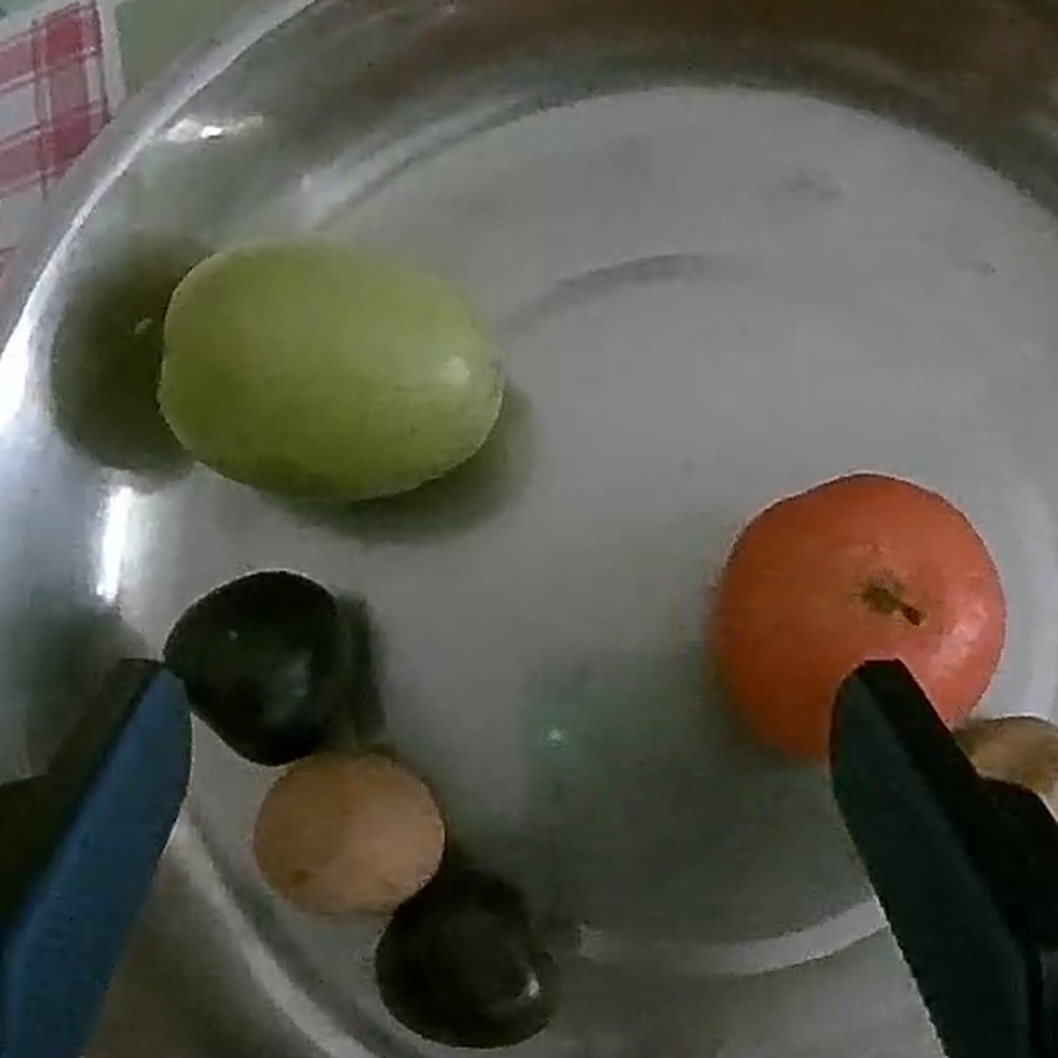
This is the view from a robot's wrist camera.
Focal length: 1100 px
- If a scanner bar swept this photo starting at its right side, which would it pass over later, the green fruit near column 324, row 370 or the orange fruit near column 847, row 571?
- the green fruit
- The arm sets a ruler down so it separates the orange fruit near column 847, row 571 from the green fruit near column 324, row 370. Which side of the ruler is the orange fruit near column 847, row 571 on in the image, left or right?
- right
